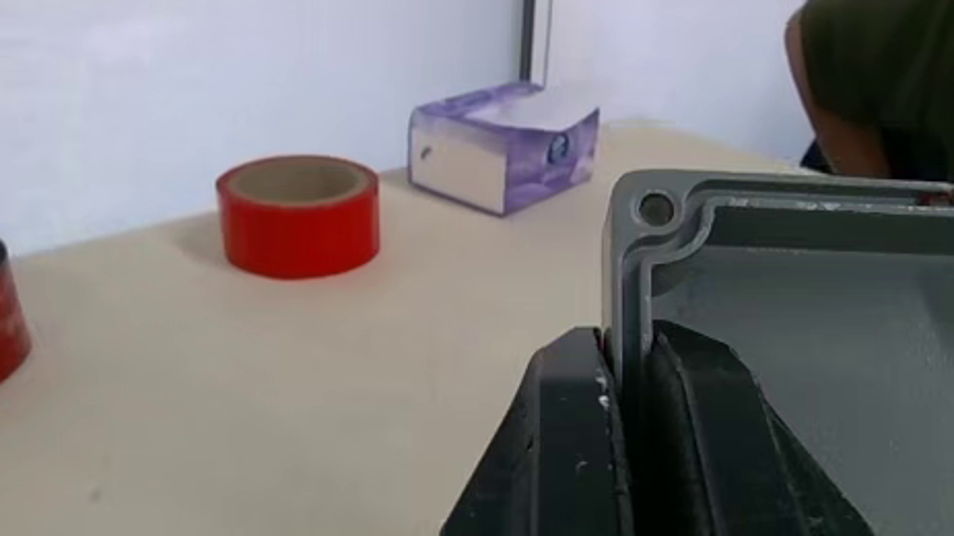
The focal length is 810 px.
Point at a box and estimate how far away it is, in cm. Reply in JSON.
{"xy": [499, 149], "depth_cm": 56.8}
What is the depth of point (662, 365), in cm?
8.1
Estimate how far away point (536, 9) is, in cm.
101.2
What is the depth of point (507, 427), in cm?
7.4
